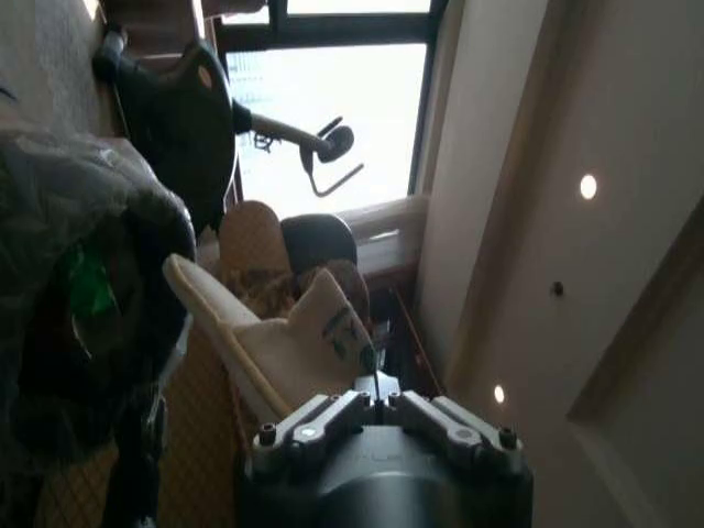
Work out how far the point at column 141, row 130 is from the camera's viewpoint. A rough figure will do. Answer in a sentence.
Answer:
From where the picture was taken, the point at column 141, row 130 is about 1.8 metres away.
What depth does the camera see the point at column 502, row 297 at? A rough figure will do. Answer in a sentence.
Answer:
Measured from the camera, the point at column 502, row 297 is 3.0 metres away.
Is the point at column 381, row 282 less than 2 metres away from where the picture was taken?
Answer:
no
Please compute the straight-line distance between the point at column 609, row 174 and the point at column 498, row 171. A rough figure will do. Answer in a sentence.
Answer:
Between the point at column 609, row 174 and the point at column 498, row 171, the distance is 0.7 metres.
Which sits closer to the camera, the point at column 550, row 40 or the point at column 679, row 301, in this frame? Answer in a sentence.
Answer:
Looking at the point at column 550, row 40 and the point at column 679, row 301, the camera sits closer to the point at column 679, row 301.
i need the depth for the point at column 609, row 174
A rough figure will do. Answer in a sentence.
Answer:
The point at column 609, row 174 lies at roughly 2.0 metres from the camera.
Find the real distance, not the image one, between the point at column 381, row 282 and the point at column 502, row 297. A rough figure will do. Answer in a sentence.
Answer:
Measured point to point, the point at column 381, row 282 and the point at column 502, row 297 are 1.3 metres apart.
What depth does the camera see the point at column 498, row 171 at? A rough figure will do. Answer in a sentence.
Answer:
The z-distance from the camera to the point at column 498, row 171 is 2.5 metres.
